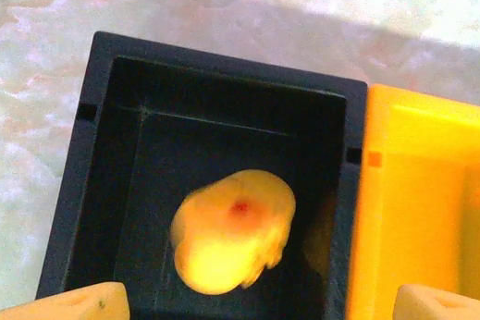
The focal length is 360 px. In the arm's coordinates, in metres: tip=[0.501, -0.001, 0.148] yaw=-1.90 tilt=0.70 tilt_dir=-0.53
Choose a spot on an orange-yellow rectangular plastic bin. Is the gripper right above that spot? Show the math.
Orange-yellow rectangular plastic bin: pixel (454, 204)
Going straight down, the gripper lands at: (233, 256)
Offset right in the image ~ 0.155 m
Offset up in the image ~ 0.031 m
Image right, in the arm's axes = (cos(yaw), sin(yaw)) = (cos(-1.90), sin(-1.90)) = (-0.323, -0.946)
Image up, in the arm's axes = (-sin(yaw), cos(yaw)) = (0.946, -0.323)
Move = offset right * image right + offset up * image up = 0.155 * (-0.323, -0.946) + 0.031 * (0.946, -0.323) = (-0.021, -0.157) m
New position = tip + move = (0.501, -0.001) + (-0.021, -0.157) = (0.480, -0.158) m
Length of the move = sqrt((-0.021)**2 + (-0.157)**2) = 0.158 m
Lined up (within 0.02 m)? 0.158 >= 0.02, so no
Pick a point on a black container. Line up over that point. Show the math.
Black container: pixel (173, 118)
Going straight down, the gripper lands at: (233, 256)
Offset right in the image ~ -0.034 m
Offset up in the image ~ 0.079 m
Image right, in the arm's axes = (cos(yaw), sin(yaw)) = (cos(-1.90), sin(-1.90)) = (-0.323, -0.946)
Image up, in the arm's axes = (-sin(yaw), cos(yaw)) = (0.946, -0.323)
Move = offset right * image right + offset up * image up = -0.034 * (-0.323, -0.946) + 0.079 * (0.946, -0.323) = (0.086, 0.007) m
New position = tip + move = (0.501, -0.001) + (0.086, 0.007) = (0.587, 0.006) m
Length of the move = sqrt(0.086**2 + 0.007**2) = 0.086 m
Lined up before the move (within 0.02 m)? 0.086 >= 0.02, so no
